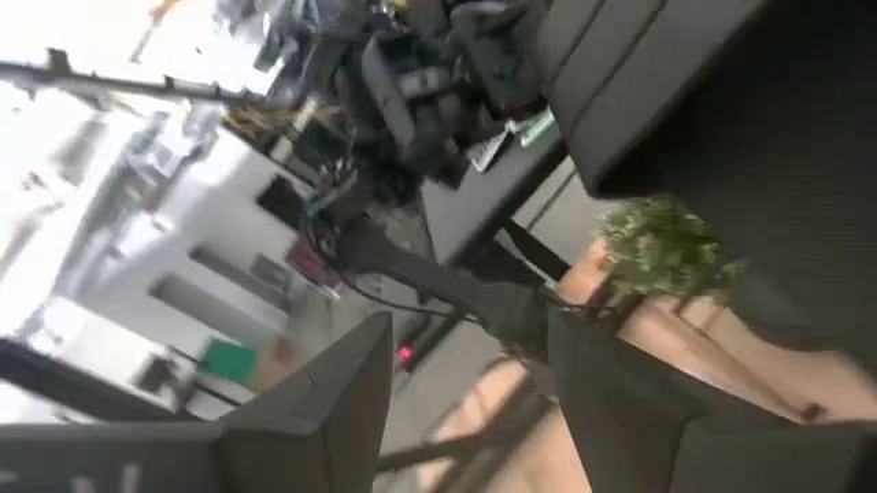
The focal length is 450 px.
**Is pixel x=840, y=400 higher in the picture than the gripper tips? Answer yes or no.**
No.

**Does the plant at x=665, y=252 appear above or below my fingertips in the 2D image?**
Above.

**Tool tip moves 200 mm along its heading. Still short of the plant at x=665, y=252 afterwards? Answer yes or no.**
Yes.

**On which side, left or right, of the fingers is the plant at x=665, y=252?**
Right.

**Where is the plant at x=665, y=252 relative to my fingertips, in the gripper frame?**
205 mm right, 92 mm down and 291 mm forward.

